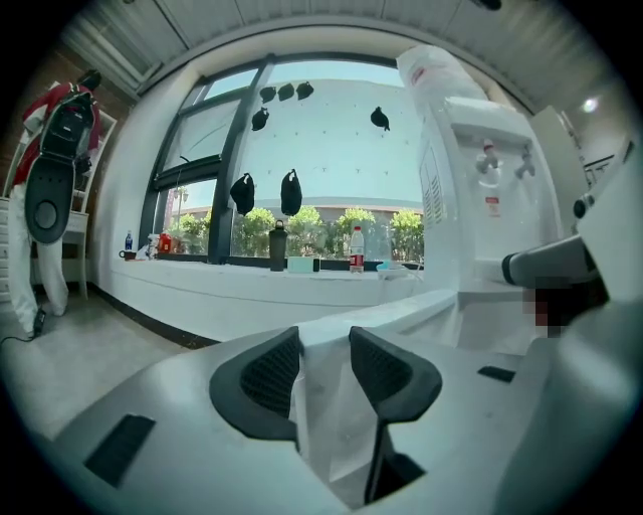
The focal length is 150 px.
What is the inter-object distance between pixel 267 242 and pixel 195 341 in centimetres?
63.2

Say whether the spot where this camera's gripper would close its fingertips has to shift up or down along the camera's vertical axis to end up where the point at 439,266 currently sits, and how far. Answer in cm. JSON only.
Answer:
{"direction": "up", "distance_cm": 3.3}

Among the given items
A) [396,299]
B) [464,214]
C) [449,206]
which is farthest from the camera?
[396,299]

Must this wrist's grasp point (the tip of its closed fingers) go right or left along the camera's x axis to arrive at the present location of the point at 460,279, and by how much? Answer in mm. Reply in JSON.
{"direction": "right", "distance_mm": 233}

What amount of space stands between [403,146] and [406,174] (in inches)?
9.14

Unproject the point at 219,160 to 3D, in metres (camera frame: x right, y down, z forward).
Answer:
(-0.705, -0.637, 0.796)

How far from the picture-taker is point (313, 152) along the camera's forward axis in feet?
2.823

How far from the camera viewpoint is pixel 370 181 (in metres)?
0.853

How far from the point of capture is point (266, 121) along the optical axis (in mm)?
864

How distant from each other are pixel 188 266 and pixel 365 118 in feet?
4.749

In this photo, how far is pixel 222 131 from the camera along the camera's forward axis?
0.824 metres

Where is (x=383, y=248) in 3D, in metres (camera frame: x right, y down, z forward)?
(0.337, -0.039, 0.847)

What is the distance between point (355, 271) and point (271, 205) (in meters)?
0.615

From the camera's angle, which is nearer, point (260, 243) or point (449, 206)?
point (449, 206)

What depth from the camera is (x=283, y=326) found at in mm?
495

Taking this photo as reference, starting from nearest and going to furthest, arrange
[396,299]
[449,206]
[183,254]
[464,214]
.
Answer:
[464,214] → [449,206] → [396,299] → [183,254]

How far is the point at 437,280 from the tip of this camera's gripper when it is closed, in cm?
27.4

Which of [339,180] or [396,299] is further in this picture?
[339,180]

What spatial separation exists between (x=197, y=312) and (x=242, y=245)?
46.8cm

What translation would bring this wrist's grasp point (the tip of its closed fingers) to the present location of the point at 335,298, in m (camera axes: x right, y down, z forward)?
(0.025, 0.088, 0.384)

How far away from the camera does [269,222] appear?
862mm

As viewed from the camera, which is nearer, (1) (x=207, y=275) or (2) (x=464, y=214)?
(2) (x=464, y=214)

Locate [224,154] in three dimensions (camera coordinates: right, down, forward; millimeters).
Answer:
(-657, -664, 778)

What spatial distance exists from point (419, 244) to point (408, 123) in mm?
948

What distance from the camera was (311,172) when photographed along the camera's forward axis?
0.859 m

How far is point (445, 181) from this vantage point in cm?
25.2

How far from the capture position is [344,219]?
854 millimetres
